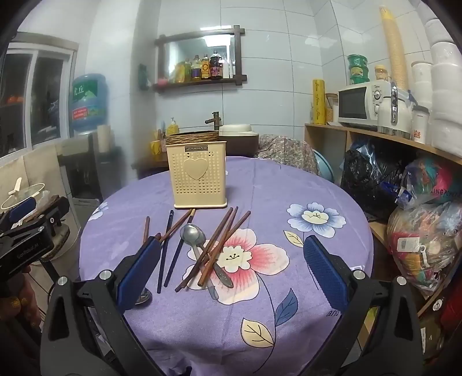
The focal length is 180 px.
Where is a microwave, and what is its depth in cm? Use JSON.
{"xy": [360, 101], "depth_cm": 70.3}
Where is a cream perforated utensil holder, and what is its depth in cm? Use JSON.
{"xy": [196, 165], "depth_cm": 39.8}
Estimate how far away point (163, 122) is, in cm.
137.8
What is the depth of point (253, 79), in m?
1.253
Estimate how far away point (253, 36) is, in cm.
110.3
